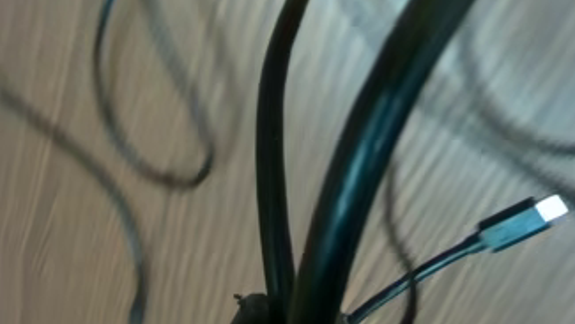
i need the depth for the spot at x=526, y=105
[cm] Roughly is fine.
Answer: about 30 cm
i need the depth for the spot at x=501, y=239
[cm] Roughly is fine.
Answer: about 33 cm
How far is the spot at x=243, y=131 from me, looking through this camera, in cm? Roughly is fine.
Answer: about 36 cm
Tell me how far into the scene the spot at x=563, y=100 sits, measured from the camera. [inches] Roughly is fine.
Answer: about 11 in
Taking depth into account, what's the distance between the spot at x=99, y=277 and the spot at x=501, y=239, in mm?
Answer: about 300 mm
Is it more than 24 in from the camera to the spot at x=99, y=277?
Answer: no
